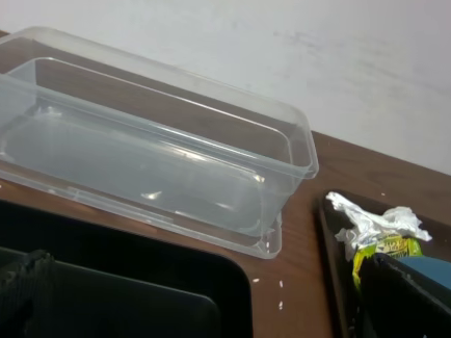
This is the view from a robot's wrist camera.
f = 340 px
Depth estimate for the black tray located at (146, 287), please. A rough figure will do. ~26 centimeters
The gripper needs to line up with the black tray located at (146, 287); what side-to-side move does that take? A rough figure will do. left: 5 centimeters
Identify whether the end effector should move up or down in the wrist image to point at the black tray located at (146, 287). down
